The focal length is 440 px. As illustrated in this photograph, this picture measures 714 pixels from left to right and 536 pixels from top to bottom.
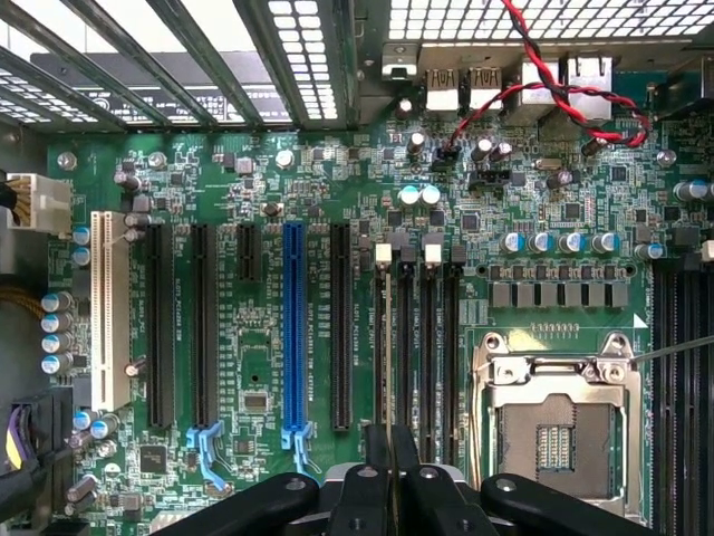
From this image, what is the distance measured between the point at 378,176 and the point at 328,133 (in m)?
0.03

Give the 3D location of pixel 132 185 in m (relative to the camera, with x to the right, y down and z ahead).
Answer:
(-0.100, -0.039, 0.196)

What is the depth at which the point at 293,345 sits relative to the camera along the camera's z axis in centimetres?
19.2

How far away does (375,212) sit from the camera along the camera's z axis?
0.20m

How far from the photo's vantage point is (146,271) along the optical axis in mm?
192

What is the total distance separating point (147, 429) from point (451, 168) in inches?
7.20

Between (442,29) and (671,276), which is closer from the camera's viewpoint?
(442,29)

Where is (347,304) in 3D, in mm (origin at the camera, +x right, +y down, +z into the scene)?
(-4, 14, 196)

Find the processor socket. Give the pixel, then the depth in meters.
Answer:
(553, 436), 0.195 meters

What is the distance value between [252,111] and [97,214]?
3.12 inches

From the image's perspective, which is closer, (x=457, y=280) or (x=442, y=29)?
(x=442, y=29)

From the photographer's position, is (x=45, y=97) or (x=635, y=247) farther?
(x=635, y=247)

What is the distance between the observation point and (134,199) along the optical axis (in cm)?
19.8

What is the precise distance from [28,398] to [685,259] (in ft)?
0.92

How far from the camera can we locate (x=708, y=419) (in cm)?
19.2

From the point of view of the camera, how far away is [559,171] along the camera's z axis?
0.20 m

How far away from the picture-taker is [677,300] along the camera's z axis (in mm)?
195

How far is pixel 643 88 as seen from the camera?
0.618 ft
